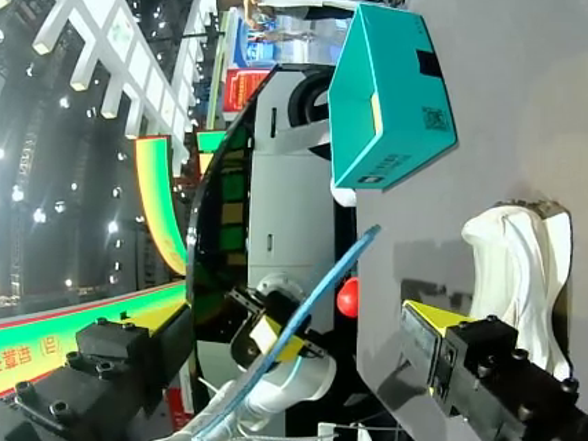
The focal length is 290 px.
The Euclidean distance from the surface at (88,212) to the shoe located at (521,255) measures 6843 mm.
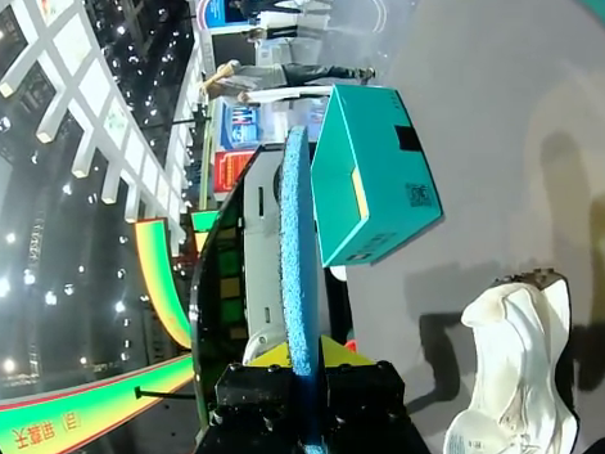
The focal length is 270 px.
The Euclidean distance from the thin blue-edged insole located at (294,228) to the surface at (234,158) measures 7534 mm.
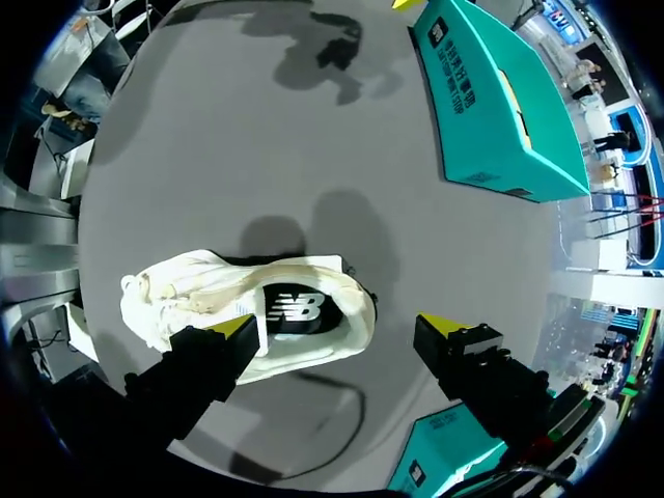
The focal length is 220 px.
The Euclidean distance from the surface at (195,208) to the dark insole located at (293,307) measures 166 mm.
